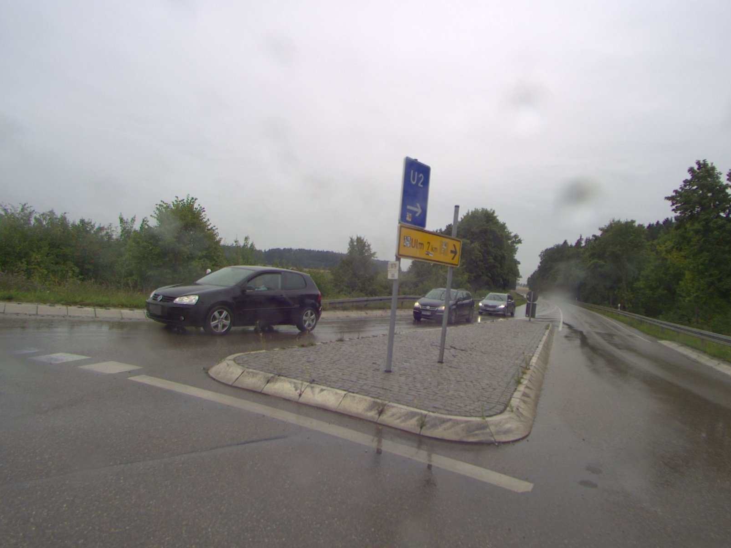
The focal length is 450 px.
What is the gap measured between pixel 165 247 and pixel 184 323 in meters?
10.7

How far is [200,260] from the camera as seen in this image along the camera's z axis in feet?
65.9

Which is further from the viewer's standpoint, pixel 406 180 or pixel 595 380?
pixel 595 380

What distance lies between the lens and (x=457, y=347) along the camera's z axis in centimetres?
943

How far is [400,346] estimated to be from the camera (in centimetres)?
874

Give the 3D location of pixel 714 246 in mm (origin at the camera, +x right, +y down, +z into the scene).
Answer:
(24627, -1860, 30666)

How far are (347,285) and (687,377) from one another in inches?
908

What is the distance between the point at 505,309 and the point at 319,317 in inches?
783

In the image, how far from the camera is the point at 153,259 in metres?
19.2

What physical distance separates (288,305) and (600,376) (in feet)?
22.5

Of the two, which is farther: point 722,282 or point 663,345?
point 722,282

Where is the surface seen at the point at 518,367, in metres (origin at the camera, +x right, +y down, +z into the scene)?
(2.70, 1.59, 7.79)

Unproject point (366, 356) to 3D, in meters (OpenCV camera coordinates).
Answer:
(0.02, 1.30, 7.33)

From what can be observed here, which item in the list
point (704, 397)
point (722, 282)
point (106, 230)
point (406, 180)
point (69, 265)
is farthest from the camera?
point (722, 282)

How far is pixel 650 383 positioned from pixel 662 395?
4.01 ft

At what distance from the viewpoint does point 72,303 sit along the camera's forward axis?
10641 mm

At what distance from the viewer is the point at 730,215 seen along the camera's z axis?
29.5 metres

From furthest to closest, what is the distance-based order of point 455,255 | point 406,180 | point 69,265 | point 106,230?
point 106,230, point 69,265, point 455,255, point 406,180

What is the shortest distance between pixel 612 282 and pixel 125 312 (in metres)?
71.5

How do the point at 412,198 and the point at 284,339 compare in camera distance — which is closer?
the point at 412,198

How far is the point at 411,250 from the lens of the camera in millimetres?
6453

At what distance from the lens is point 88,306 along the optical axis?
10.6 m

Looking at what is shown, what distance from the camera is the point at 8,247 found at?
16.1 meters
